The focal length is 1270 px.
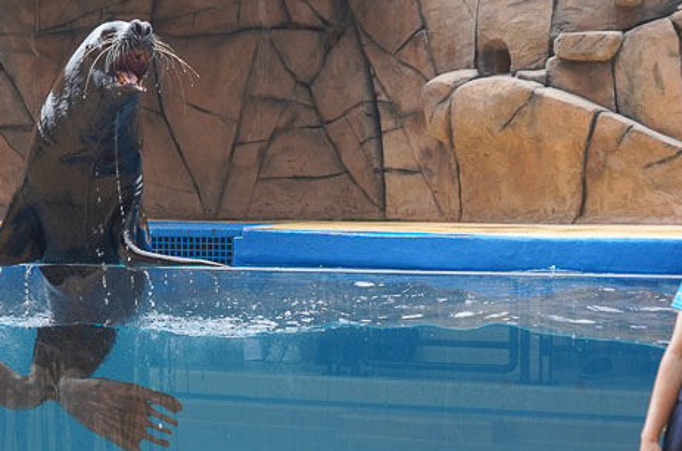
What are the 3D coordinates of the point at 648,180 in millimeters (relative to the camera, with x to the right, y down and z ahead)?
(1979, -289, 8119)

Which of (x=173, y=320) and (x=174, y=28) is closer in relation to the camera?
(x=173, y=320)

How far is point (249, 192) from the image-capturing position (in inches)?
389

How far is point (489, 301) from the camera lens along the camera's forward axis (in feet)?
11.7

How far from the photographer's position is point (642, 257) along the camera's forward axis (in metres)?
6.04

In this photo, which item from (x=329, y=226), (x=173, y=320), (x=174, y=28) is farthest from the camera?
(x=174, y=28)

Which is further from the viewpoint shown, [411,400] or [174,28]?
[174,28]

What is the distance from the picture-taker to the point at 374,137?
31.0 ft

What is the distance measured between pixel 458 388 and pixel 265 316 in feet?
2.33

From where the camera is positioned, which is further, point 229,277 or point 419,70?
point 419,70

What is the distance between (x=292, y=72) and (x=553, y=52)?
2.10 m

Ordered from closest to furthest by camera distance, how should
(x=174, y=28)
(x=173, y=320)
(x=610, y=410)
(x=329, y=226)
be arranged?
(x=610, y=410)
(x=173, y=320)
(x=329, y=226)
(x=174, y=28)

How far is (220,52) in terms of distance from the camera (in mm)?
9767

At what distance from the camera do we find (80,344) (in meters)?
3.75

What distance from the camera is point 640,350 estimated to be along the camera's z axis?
3.28 metres

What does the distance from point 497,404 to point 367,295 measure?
22.9 inches

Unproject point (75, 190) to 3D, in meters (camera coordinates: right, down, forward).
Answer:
(-1.22, -0.16, 5.82)

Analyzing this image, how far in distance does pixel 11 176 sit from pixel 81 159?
14.2 ft

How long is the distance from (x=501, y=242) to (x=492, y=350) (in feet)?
9.65

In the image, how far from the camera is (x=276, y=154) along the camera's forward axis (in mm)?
9798

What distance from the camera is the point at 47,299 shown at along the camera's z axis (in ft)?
13.3

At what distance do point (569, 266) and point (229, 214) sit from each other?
4.21 m

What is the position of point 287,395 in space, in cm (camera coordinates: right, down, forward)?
(-14, 46, 346)
